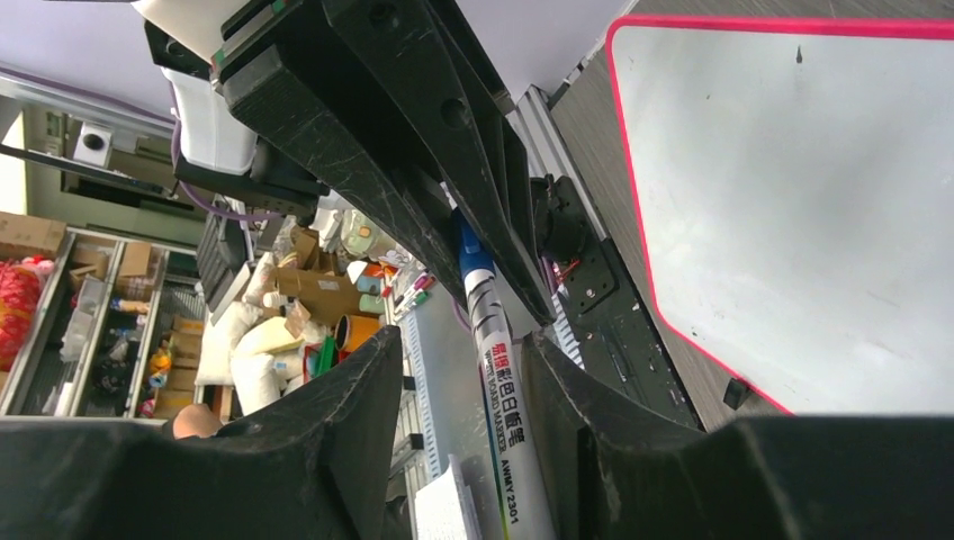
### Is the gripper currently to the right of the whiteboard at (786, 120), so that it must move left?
nope

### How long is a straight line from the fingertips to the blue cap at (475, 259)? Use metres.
0.026 m

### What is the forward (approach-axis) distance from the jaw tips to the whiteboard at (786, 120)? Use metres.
0.134 m

